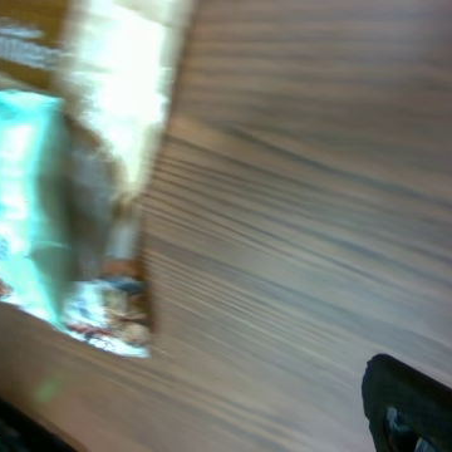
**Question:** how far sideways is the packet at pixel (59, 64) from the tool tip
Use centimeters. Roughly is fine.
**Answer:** left by 5

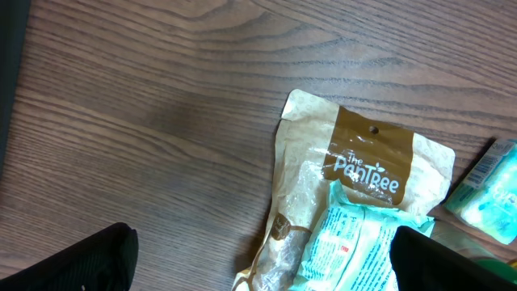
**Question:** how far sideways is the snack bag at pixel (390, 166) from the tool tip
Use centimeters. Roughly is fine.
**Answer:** right by 11

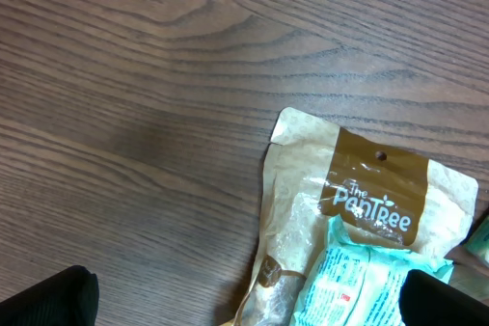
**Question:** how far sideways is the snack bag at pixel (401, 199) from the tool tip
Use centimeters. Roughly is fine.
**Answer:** right by 11

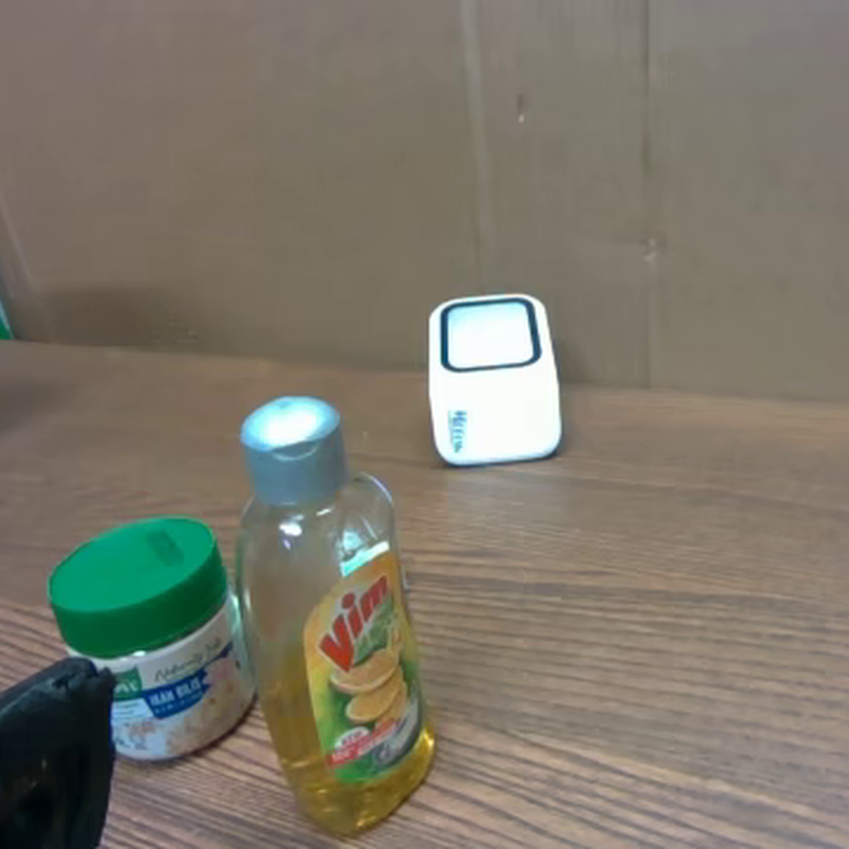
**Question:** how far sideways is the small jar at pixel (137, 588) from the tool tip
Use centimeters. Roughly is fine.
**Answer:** left by 15

